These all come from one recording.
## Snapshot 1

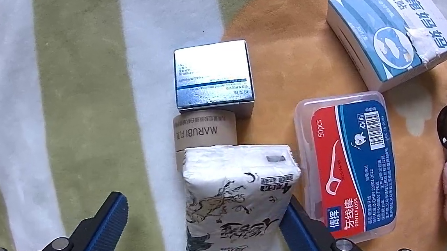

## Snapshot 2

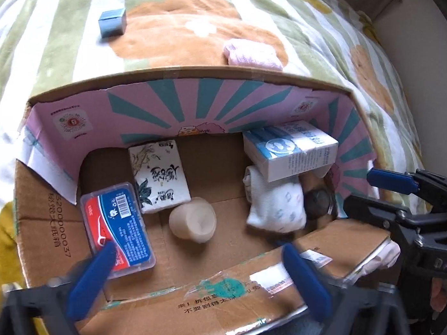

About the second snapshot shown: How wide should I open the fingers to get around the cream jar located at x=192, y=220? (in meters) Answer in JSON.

{"result_m": 0.045}

